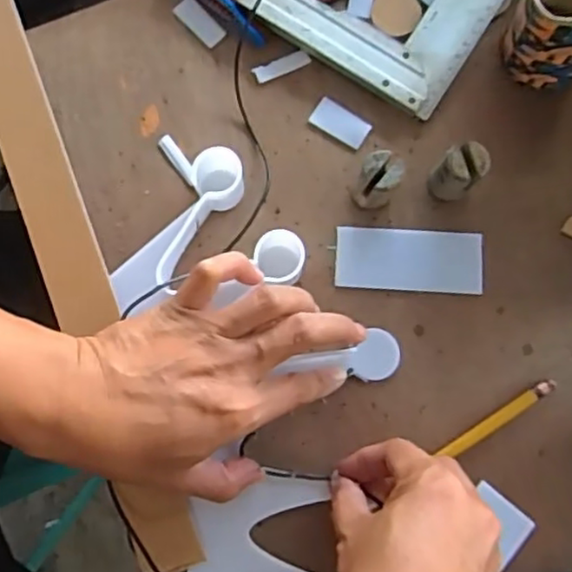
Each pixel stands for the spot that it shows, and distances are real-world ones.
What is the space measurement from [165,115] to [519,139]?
23.7 cm

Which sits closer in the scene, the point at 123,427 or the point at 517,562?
the point at 123,427

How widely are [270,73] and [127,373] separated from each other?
8.99 inches

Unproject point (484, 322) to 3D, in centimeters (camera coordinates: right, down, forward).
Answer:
(12.5, 2.2, 43.0)

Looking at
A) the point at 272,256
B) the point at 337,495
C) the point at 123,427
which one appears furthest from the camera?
the point at 272,256

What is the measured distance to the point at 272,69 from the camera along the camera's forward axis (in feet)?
1.46

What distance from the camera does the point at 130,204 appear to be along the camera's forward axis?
43.1 centimetres

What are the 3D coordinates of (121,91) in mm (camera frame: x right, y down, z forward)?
(-113, -133, 440)

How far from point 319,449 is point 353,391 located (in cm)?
4.1

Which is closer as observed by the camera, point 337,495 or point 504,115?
point 337,495

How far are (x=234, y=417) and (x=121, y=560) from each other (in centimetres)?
92.6

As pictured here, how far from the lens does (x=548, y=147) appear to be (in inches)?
17.35

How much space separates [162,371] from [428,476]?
0.14m

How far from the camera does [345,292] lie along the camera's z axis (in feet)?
1.40

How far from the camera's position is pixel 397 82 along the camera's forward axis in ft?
1.42

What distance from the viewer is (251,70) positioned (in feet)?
1.46

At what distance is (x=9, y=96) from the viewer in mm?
417

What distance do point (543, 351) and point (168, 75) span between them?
0.996ft

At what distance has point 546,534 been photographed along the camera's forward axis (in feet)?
1.35

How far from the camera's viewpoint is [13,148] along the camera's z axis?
1.355ft

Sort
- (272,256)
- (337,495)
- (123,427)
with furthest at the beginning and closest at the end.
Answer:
(272,256), (337,495), (123,427)

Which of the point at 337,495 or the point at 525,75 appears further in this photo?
the point at 525,75

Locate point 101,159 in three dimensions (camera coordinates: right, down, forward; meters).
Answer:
(-0.125, -0.085, 0.435)
